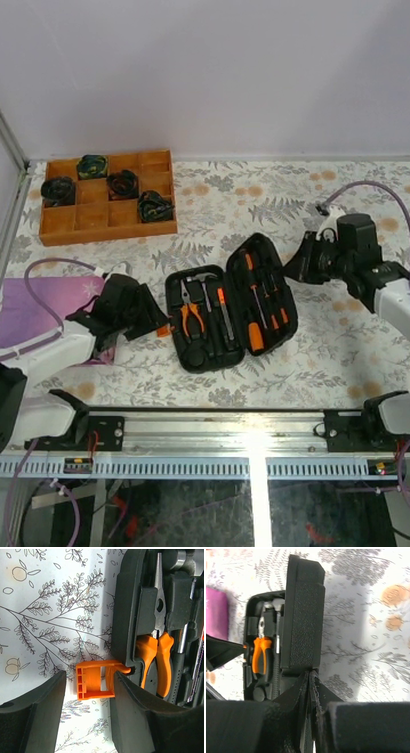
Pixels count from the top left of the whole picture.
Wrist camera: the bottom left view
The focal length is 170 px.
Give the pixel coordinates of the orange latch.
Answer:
(92, 680)

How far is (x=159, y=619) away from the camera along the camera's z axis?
0.158m

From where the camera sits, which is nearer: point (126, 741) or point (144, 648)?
point (126, 741)

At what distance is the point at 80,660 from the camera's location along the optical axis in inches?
6.05

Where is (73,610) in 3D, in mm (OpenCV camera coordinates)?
(-24, -34, 136)

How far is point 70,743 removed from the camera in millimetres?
178

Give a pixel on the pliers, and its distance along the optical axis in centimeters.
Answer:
(156, 655), 17.6 centimeters

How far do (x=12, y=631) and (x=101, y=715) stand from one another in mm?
132

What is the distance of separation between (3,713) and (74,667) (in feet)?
0.358

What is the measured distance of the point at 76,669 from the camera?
0.146 meters

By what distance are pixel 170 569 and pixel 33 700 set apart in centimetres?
15.3

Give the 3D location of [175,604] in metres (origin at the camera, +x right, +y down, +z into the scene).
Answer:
(0.070, -0.045, 0.162)

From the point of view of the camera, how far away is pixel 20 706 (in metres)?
0.070

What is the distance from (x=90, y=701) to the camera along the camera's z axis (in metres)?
0.175

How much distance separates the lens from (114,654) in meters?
0.155

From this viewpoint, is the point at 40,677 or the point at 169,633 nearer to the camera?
the point at 40,677

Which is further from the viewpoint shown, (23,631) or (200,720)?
(23,631)

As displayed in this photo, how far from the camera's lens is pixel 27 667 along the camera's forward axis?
13.0 cm

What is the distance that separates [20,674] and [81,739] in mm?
109
